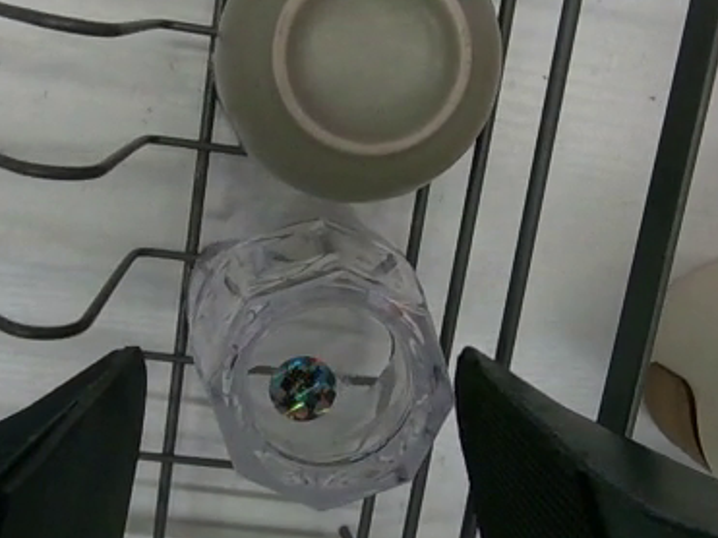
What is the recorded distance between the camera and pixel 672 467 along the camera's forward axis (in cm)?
9.0

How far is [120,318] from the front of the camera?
22.6 centimetres

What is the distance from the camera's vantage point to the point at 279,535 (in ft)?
0.809

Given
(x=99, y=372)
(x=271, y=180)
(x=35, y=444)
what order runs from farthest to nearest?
(x=271, y=180)
(x=99, y=372)
(x=35, y=444)

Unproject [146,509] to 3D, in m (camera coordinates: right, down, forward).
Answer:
(-0.068, 0.077, 0.239)

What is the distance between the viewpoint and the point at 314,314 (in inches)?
5.42

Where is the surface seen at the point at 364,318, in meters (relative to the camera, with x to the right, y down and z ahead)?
(0.001, 0.009, 0.140)

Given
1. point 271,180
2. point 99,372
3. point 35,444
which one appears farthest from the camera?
point 271,180

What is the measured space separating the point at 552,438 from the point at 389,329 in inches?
1.82

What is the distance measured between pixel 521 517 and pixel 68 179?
16.5cm

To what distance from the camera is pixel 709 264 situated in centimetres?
24.5

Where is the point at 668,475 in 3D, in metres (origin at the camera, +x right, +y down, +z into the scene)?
(0.034, 0.022, 0.085)

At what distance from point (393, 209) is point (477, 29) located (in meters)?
0.088

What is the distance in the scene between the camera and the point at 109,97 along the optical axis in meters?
0.212

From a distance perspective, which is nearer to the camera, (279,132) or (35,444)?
(35,444)

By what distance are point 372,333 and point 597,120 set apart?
12.9 centimetres

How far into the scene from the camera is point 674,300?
24.0 centimetres

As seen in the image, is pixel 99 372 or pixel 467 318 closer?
pixel 99 372

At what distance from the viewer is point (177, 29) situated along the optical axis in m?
0.209

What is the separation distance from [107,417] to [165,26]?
0.428 feet

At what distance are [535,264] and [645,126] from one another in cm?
5.3

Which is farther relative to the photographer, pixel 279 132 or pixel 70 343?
pixel 70 343

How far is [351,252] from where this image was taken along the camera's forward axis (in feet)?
0.498
